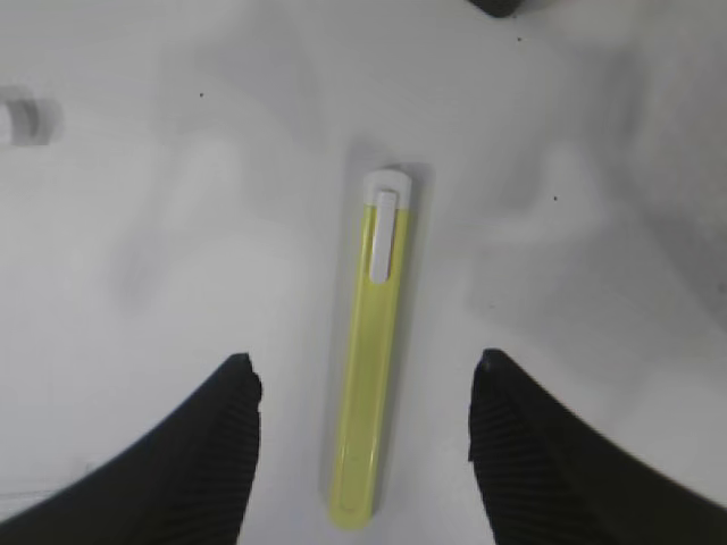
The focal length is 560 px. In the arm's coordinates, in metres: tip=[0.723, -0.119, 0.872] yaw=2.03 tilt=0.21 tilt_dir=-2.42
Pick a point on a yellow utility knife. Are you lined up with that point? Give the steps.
Yellow utility knife: at (374, 363)
Spot straight below the gripper: (367, 286)
Error right in the image ≈ 0.001 m
Error up in the image ≈ -0.026 m
Image right, in the arm's axes = (cos(yaw), sin(yaw)) = (cos(2.03), sin(2.03)) = (-0.443, 0.896)
Image up, in the arm's axes = (-sin(yaw), cos(yaw)) = (-0.896, -0.443)
Move = error right × image right + error up × image up = 0.001 × (-0.443, 0.896) + (-0.026) × (-0.896, -0.443) = (0.023, 0.012) m
Goal = tip + move = (0.723, -0.119) + (0.023, 0.012) = (0.746, -0.107) m
Distance to move = √(0.023² + 0.012²) = 0.026 m
Lined up (within 0.02 m)? 0.026 ≥ 0.02, so no
